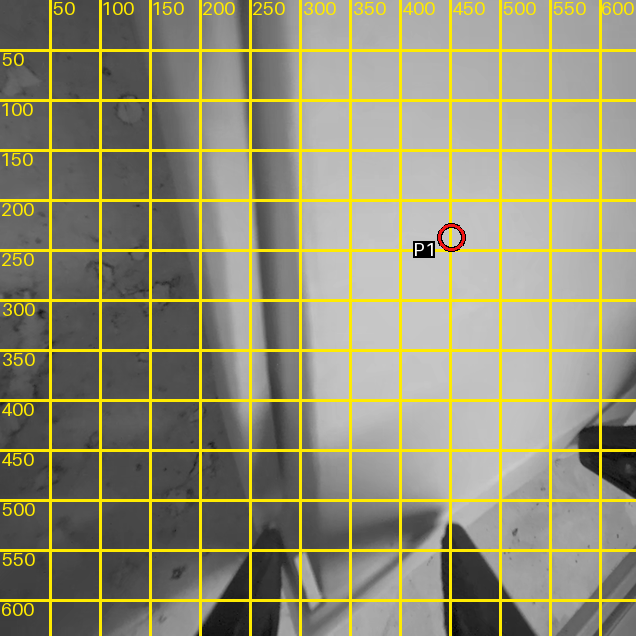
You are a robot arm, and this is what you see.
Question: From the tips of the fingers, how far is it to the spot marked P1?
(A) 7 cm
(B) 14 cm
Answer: A

